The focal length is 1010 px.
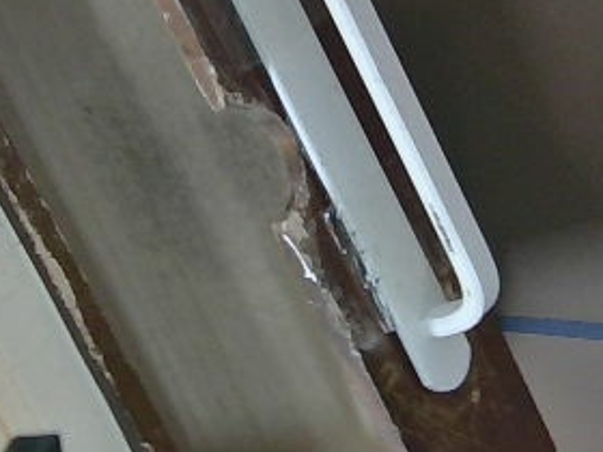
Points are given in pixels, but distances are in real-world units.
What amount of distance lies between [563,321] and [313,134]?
0.778 ft

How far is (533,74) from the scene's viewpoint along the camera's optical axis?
1.472 ft

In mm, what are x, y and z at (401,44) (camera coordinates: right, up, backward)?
(48, 87, -482)

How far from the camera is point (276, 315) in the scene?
16.31 inches

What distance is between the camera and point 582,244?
47.4 centimetres

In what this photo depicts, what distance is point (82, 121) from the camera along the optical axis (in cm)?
40.9

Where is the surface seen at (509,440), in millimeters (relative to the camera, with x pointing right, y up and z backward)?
(76, -78, -371)

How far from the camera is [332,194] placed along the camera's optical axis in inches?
12.58

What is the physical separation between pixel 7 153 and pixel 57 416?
0.097 m

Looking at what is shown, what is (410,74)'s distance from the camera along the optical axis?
1.598 ft

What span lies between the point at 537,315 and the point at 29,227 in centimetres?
26.5

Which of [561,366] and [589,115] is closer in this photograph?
[589,115]

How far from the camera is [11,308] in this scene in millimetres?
360

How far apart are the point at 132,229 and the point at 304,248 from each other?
0.128 metres

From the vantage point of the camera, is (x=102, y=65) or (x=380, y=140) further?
(x=102, y=65)

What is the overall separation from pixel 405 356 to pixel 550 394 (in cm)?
21.5

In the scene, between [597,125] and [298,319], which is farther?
[597,125]

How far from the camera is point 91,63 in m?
0.397

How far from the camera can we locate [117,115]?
0.403 meters

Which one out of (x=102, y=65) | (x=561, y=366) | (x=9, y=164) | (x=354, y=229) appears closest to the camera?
(x=354, y=229)

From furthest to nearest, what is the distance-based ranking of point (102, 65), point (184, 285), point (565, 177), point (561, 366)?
1. point (561, 366)
2. point (565, 177)
3. point (184, 285)
4. point (102, 65)

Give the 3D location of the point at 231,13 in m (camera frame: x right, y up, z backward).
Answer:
(-0.022, 0.066, -0.310)
